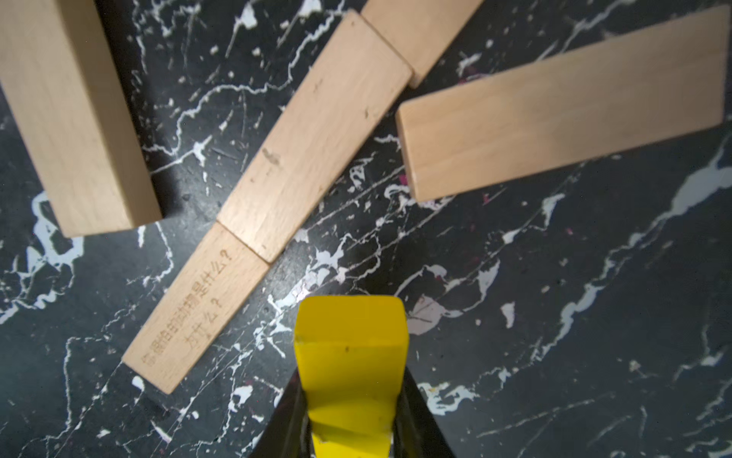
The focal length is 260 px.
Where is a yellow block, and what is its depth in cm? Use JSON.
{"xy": [352, 334], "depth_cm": 6.8}
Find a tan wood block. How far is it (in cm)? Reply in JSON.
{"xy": [631, 91], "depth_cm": 7.5}
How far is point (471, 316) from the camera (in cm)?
10.9
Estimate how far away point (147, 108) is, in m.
0.10
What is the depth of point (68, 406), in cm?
13.4
